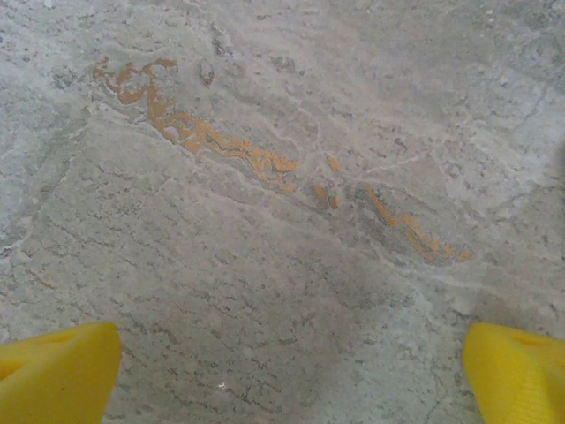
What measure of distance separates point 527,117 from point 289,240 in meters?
0.073

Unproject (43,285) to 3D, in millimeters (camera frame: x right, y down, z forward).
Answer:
(-78, 23, 110)

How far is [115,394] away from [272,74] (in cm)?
10.8

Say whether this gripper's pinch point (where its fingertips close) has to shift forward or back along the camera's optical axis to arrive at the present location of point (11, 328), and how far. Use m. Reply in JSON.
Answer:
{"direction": "forward", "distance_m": 0.018}

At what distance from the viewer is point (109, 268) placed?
10.7 cm

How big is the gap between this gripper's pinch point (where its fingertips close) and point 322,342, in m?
0.011

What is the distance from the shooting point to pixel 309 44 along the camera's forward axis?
0.101 m

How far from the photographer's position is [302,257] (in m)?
0.100

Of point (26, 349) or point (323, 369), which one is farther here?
point (323, 369)

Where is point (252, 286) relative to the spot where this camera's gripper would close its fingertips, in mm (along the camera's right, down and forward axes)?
(-11, -13, 8)

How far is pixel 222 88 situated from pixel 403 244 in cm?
7.0

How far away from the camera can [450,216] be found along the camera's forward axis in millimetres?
95

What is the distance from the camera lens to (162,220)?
105 mm

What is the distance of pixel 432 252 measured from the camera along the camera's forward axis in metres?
0.095

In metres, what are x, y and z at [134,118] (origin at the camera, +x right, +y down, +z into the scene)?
(-0.047, -0.029, 0.107)

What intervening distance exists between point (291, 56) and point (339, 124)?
0.97 inches

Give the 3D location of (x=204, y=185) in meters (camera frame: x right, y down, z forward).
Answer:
(-0.025, -0.008, 0.104)

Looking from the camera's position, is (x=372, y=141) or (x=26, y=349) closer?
(x=26, y=349)

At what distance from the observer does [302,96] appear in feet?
0.331

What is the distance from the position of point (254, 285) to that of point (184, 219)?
29 mm

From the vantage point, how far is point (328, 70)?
100 mm

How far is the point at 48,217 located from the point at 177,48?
6.8 cm

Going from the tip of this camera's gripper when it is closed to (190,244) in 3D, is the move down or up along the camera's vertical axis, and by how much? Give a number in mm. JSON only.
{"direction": "up", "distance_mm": 26}

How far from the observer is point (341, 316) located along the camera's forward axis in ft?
0.322

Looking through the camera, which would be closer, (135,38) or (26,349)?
(26,349)
